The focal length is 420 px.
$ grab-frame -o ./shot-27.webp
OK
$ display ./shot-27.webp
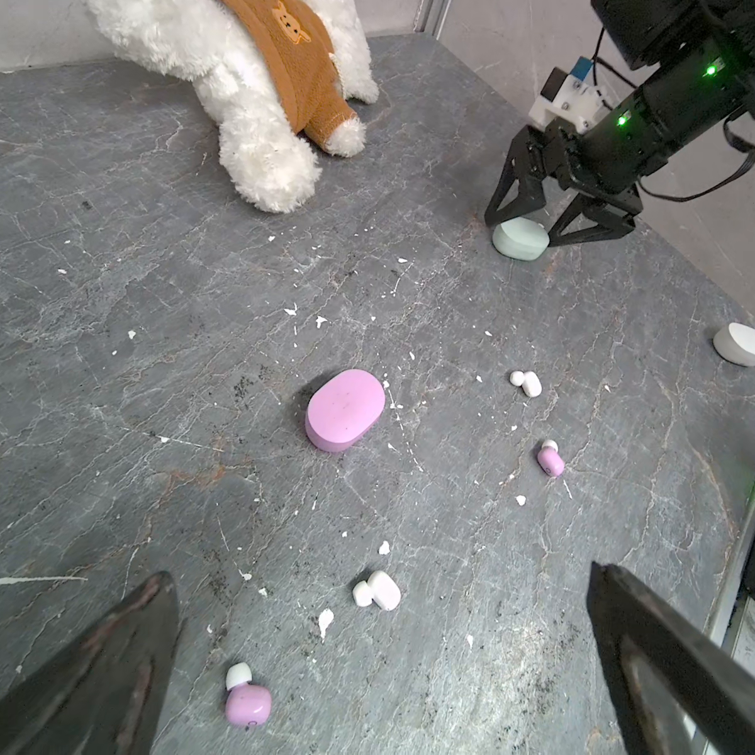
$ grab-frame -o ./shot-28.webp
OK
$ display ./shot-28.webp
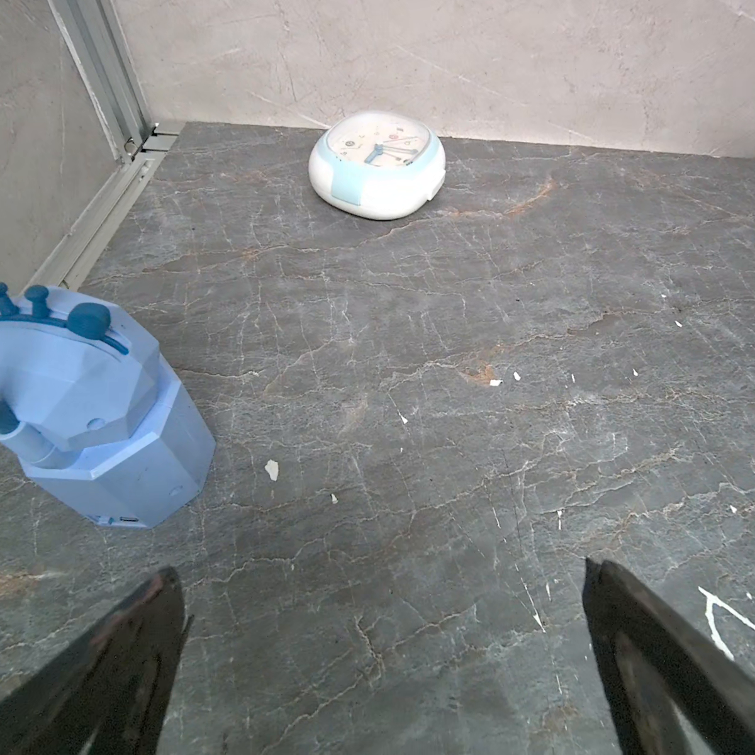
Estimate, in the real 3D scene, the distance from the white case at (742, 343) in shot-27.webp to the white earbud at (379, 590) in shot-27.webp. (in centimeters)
47.9
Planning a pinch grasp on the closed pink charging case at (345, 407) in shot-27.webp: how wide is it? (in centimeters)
4.2
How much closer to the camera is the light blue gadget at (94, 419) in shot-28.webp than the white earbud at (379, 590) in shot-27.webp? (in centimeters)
10.6
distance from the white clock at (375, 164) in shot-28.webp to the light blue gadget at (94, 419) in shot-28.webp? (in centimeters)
24.6
